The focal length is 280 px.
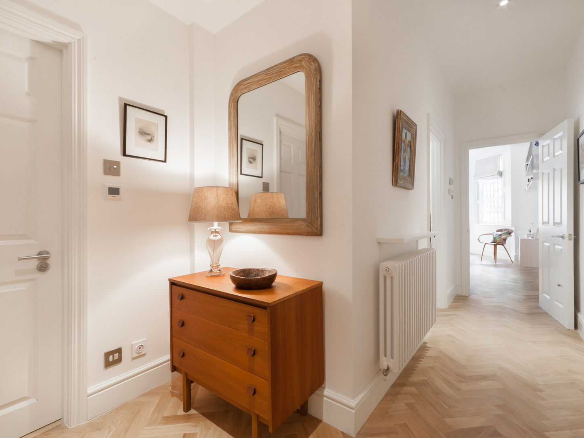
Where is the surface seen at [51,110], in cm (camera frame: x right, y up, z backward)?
(-138, 62, -158)

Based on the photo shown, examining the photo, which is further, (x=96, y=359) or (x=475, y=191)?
(x=475, y=191)

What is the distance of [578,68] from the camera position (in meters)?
2.96

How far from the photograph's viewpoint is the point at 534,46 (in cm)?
306

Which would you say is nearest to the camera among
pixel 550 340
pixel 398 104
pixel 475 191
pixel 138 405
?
pixel 138 405

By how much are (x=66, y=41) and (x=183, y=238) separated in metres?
1.38

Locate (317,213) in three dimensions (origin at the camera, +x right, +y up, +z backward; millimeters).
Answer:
(147, 35, -1617)

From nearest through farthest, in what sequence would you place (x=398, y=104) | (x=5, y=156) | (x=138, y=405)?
(x=5, y=156)
(x=138, y=405)
(x=398, y=104)

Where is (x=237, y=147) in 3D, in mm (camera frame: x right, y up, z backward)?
(-407, 540, -2077)

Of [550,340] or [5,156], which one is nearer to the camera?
[5,156]

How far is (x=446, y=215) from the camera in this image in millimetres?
3664

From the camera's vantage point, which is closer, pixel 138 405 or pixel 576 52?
pixel 138 405

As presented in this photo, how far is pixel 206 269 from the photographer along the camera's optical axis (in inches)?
89.1

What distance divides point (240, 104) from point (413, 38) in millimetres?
1696

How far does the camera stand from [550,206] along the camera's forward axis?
3370 mm

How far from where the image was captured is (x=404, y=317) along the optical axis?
70.4 inches

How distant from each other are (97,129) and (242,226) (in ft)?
3.55

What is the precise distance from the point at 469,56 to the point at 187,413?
4.33m

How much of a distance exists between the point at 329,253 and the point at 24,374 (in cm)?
179

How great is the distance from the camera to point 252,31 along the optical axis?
2.03 m

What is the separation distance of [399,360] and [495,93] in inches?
161

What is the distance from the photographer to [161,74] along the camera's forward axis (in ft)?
6.63

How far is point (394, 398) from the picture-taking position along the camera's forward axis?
1822 mm
